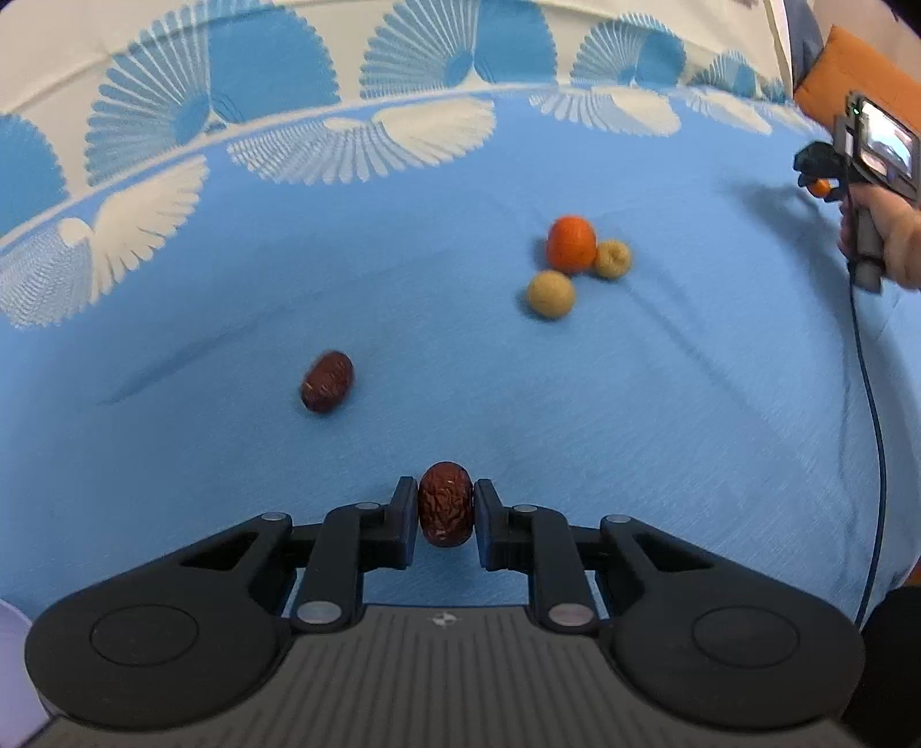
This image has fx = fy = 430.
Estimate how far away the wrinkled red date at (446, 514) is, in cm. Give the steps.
Real span ≈ 3.0 cm
Edge pixels: (446, 461), (446, 547)
Apparent span = 547 - 461 = 86 px
Depth = focal length * real span / apparent span = 430 * 3.0 / 86 = 15.0 cm
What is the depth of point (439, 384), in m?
0.21
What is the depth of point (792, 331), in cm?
23.3
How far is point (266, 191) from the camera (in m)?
0.31
